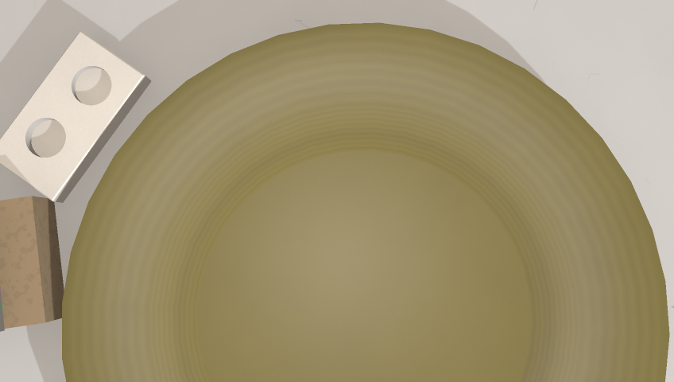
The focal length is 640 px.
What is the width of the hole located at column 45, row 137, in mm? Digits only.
16
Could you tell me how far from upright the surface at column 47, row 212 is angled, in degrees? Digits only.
0
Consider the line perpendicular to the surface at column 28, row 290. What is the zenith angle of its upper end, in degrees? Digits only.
0
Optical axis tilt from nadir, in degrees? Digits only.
4
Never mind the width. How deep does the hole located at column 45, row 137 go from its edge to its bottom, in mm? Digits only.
5
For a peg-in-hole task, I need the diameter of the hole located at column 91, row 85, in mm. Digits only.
16
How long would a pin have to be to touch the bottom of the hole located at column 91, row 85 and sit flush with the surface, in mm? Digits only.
3
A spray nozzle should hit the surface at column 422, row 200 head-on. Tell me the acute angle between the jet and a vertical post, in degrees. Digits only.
0
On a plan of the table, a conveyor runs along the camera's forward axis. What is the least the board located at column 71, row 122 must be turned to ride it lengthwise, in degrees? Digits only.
31
